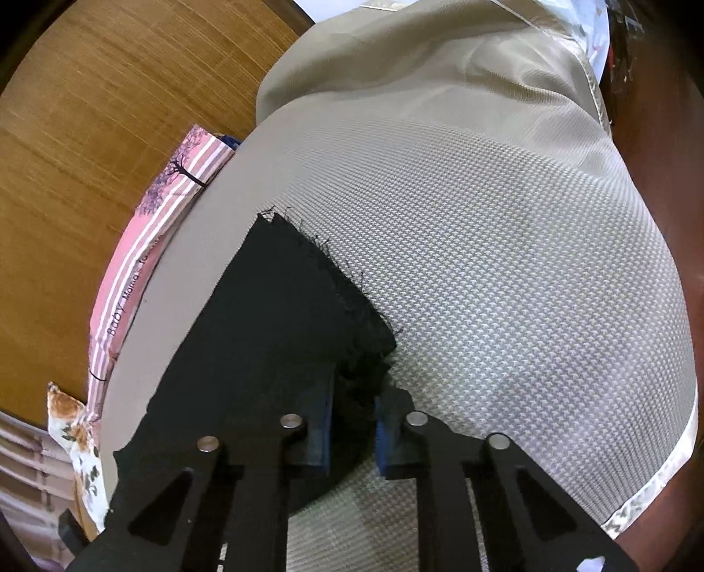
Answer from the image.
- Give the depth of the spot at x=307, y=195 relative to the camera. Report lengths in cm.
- 21.2 cm
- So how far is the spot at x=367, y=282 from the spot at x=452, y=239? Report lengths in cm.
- 5.0 cm
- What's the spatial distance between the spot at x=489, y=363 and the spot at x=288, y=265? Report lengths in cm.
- 13.4 cm
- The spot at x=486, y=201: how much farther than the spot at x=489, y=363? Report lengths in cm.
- 2.6 cm
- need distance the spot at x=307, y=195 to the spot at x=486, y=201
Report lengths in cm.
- 14.3 cm
